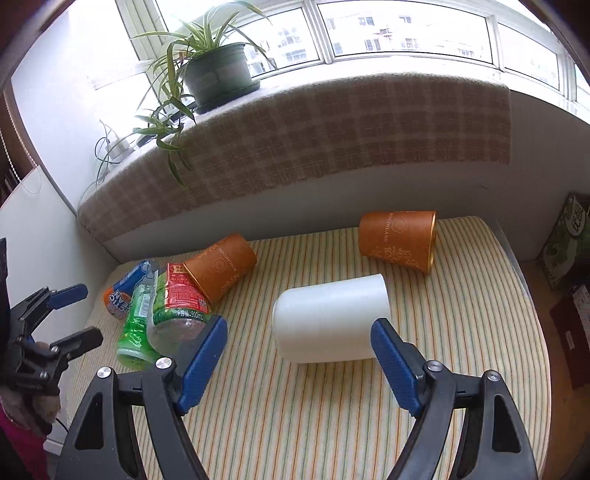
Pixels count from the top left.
<question>Checking: how far is the surface at (x=188, y=112) from my camera right now? Answer in a sentence.</question>
<answer>From where the picture was taken, the surface at (x=188, y=112) is about 22.1 cm away.</answer>
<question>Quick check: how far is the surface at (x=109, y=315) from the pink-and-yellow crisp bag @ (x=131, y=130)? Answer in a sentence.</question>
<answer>I don't see a pink-and-yellow crisp bag.</answer>
<question>Checking: how far is the surface at (x=268, y=318) from my camera right now? Answer in a sentence.</question>
<answer>From where the picture was taken, the surface at (x=268, y=318) is about 25.9 cm away.</answer>
<question>Find a toppled white cup. Give the pixel, then the depth in cm.</question>
<answer>(x=329, y=319), 16.5 cm</answer>
